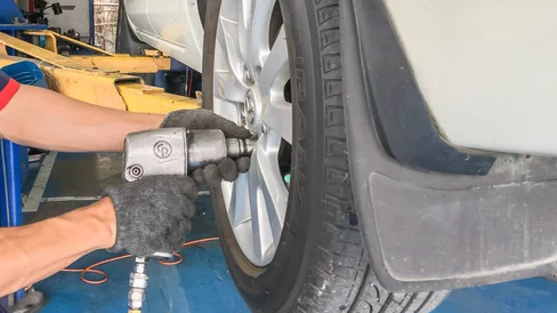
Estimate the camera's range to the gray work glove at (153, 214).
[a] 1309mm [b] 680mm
a
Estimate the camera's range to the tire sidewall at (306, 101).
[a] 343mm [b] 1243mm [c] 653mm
b
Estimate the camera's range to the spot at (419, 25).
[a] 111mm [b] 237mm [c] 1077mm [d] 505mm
c
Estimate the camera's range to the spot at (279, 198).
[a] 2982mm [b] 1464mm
b
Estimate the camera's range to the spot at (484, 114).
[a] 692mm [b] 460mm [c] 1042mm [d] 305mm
c
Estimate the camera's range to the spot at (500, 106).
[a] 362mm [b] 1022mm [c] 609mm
b
